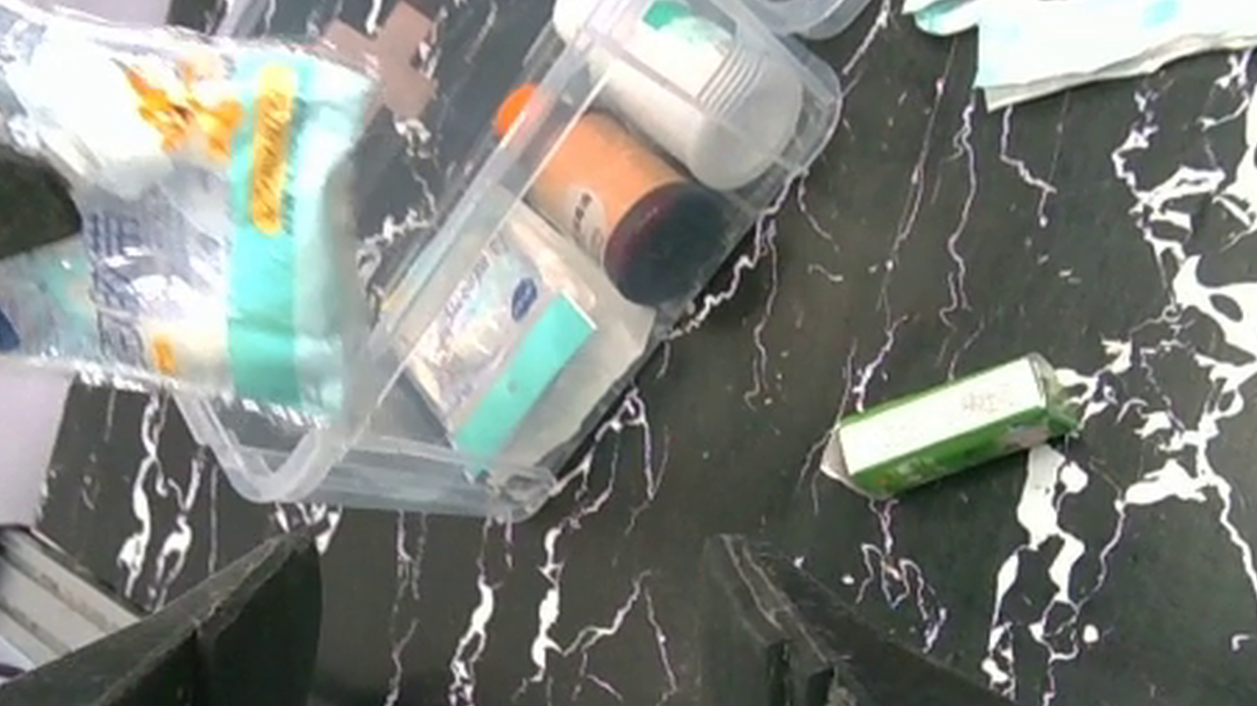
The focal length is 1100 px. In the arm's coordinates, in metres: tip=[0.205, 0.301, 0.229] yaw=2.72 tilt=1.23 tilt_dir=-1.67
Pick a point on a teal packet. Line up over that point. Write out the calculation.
Teal packet: at (204, 151)
Where the gripper would land: (1018, 617)
Error right in the picture ~ -0.043 m
Error up in the picture ~ 0.064 m
Picture right, in the arm's axes = (cos(yaw), sin(yaw)) = (cos(2.72), sin(2.72)) = (-0.912, 0.409)
Picture up, in the arm's axes = (-sin(yaw), cos(yaw)) = (-0.409, -0.912)
Move = error right * picture right + error up * picture up = -0.043 * (-0.912, 0.409) + 0.064 * (-0.409, -0.912) = (0.013, -0.076) m
Goal = tip + move = (0.205, 0.301) + (0.013, -0.076) = (0.218, 0.225) m
Length of the move = sqrt(0.013**2 + (-0.076)**2) = 0.077 m
Lined up before moving (within 0.02 m)? 0.077 >= 0.02, so no
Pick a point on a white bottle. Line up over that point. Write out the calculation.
White bottle: at (710, 95)
Where the gripper would land: (1018, 617)
Error right in the picture ~ -0.054 m
Error up in the picture ~ 0.152 m
Picture right, in the arm's axes = (cos(yaw), sin(yaw)) = (cos(2.72), sin(2.72)) = (-0.912, 0.409)
Picture up, in the arm's axes = (-sin(yaw), cos(yaw)) = (-0.409, -0.912)
Move = error right * picture right + error up * picture up = -0.054 * (-0.912, 0.409) + 0.152 * (-0.409, -0.912) = (-0.013, -0.161) m
Goal = tip + move = (0.205, 0.301) + (-0.013, -0.161) = (0.192, 0.140) m
Length of the move = sqrt((-0.013)**2 + (-0.161)**2) = 0.162 m
Lined up before moving (within 0.02 m)? 0.162 >= 0.02, so no
